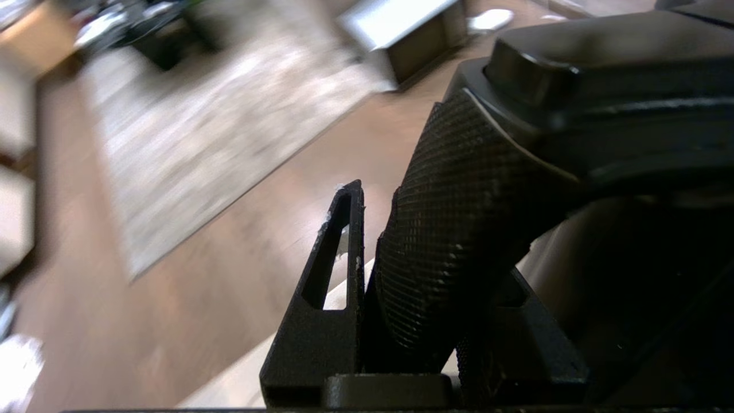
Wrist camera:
Pixel (187,71) sits 2.55 meters from the camera.
Pixel (30,363) has a depth from the camera of 1.83 meters.
The Euclidean distance from pixel (258,196) to pixel (30,363) measures 1.40 meters.
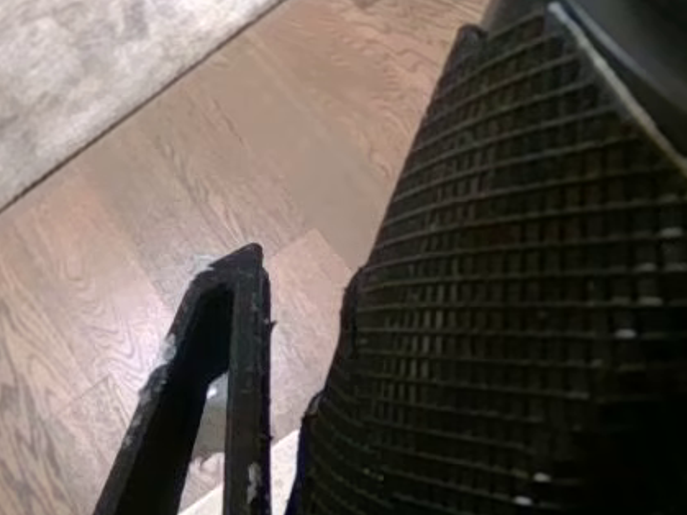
Pixel (295,291) sits 1.59 meters from the camera.
Pixel (189,148) has a depth from the camera of 1.81 meters.
The Euclidean distance from pixel (56,176) to pixel (264,10) measures 0.47 meters.
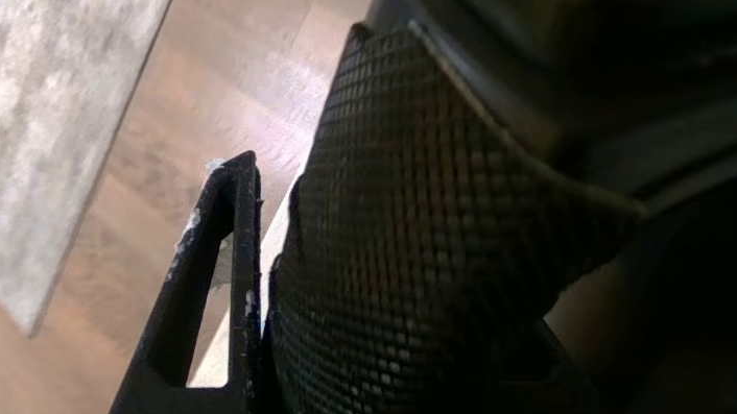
Pixel (5,273) sits 2.01 meters from the camera.
Pixel (177,50) has a depth from the camera of 1.72 meters.
The Euclidean distance from pixel (177,50) to pixel (5,273) measures 0.95 meters.
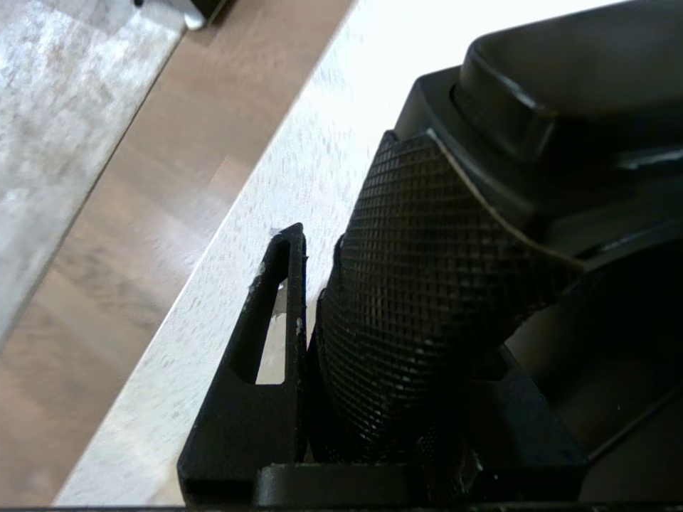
Pixel (52,486) sits 1.36 meters from the camera.
Pixel (163,131) has a depth from the camera of 1.55 meters.
The Euclidean distance from pixel (92,321) to pixel (163,131) measures 0.69 meters.
